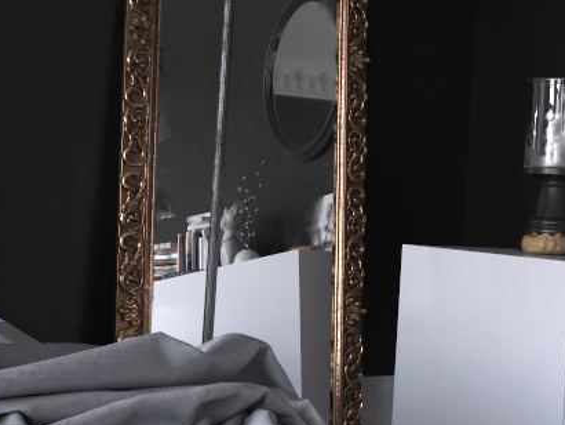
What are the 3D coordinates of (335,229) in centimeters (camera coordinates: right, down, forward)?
(21, 7, 470)

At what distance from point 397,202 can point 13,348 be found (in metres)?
2.93

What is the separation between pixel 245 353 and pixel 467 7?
3.24m

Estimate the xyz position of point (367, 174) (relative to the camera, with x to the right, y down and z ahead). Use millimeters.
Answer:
(343, -153, 4924)

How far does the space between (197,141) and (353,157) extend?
2.10 feet

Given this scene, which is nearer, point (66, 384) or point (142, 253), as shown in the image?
point (66, 384)

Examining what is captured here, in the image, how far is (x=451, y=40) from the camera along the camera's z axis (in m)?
5.09

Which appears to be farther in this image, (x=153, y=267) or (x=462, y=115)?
(x=462, y=115)

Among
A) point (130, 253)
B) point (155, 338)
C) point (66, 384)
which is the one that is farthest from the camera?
point (130, 253)

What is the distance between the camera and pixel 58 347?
2262 mm

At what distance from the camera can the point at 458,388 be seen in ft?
13.2

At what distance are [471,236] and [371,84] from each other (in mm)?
779

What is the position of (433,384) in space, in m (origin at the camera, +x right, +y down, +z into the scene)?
(0.52, 0.59, 4.17)

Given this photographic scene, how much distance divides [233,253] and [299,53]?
0.81 m

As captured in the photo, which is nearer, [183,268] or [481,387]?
[481,387]

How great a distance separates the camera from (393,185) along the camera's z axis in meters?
4.98

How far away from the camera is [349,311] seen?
15.4ft

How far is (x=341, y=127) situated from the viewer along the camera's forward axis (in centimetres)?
473

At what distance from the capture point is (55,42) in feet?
14.2

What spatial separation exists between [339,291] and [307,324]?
0.58 feet

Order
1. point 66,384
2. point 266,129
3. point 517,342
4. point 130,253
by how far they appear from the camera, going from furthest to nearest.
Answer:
point 266,129 > point 130,253 > point 517,342 > point 66,384

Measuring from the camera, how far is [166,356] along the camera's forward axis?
6.76 feet

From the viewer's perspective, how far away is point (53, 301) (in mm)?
4358
